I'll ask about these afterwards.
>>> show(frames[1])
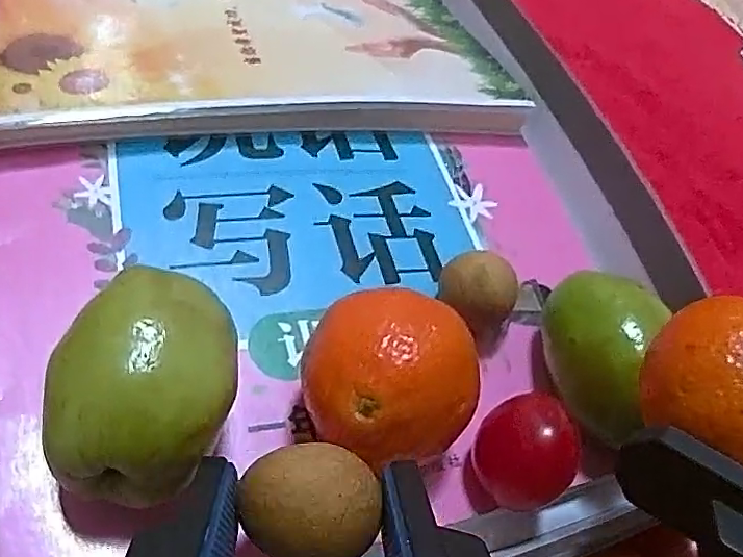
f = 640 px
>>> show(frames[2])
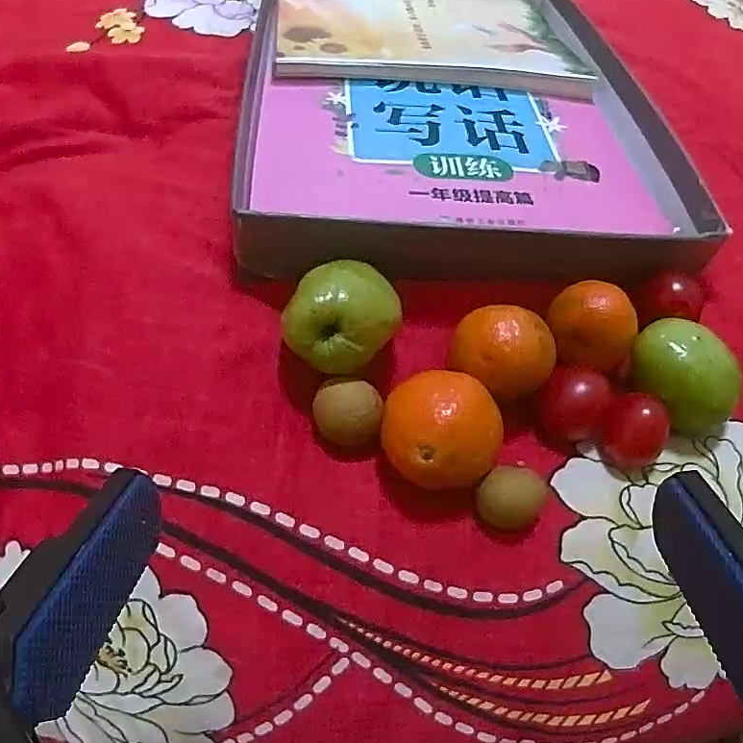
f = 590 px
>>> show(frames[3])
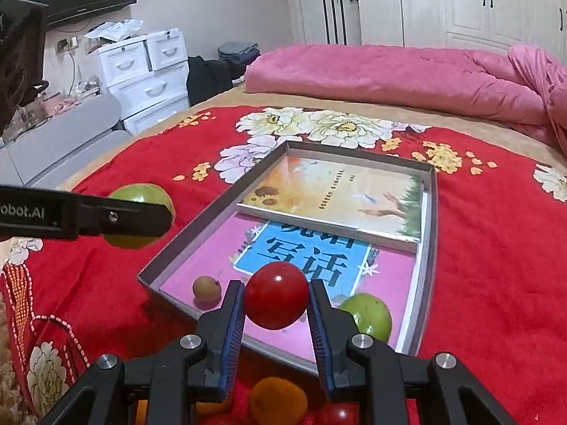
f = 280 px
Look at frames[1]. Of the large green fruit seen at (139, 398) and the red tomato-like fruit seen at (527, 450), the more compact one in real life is the red tomato-like fruit.
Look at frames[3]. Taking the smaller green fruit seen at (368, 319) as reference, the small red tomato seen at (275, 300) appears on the left side in the photo.
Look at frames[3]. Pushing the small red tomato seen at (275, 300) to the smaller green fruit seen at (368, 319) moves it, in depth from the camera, farther
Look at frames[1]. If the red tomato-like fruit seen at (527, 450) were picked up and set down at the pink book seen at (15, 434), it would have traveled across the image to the left.
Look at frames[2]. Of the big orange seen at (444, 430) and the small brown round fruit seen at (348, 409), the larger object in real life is the big orange.
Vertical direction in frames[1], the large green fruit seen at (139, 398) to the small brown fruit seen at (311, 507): down.
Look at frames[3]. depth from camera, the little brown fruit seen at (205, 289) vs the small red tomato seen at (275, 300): farther
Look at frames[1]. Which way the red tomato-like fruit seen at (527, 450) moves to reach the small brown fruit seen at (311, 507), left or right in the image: left.
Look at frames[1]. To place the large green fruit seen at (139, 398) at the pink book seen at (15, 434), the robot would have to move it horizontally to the left in the image.
